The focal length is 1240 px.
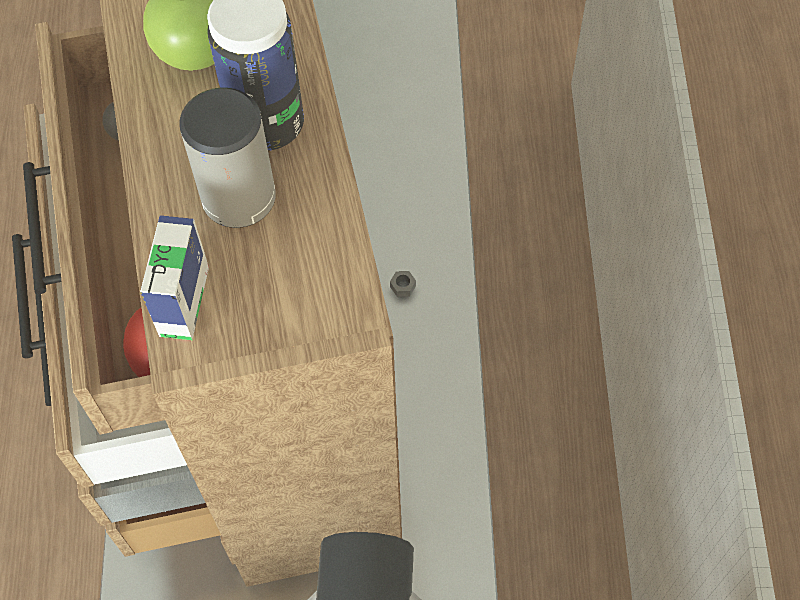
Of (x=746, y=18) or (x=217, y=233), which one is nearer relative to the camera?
(x=217, y=233)

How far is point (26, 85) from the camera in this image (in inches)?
108.03

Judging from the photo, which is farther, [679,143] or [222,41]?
[679,143]

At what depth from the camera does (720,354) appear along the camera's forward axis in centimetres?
155.1

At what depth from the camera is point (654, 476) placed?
196.6 centimetres

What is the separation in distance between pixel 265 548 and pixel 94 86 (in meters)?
0.559

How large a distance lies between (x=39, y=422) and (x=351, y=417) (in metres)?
1.385

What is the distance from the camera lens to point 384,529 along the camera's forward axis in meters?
1.481

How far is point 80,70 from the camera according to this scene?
128.6 cm

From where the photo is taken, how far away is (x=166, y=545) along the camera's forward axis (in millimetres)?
1448

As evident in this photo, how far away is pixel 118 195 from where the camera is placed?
4.091 ft

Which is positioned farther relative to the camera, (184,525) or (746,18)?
(746,18)

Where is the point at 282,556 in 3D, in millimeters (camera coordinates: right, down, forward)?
(-141, 308, 1487)

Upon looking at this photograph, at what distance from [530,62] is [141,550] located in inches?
65.12

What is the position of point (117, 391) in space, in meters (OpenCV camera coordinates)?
(-0.243, 0.079, 1.064)

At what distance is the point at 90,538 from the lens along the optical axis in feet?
7.433

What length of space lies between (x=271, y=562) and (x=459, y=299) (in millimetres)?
472
